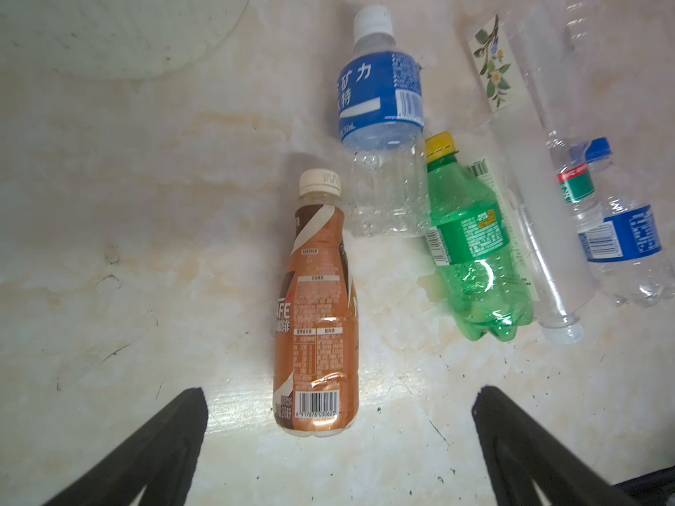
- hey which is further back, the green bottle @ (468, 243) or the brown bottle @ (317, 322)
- Probably the green bottle.
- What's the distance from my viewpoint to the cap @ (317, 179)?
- About 21.0 centimetres.
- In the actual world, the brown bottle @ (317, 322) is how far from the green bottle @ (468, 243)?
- Around 12.5 centimetres.
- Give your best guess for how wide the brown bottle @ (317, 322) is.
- roughly 5.3 centimetres
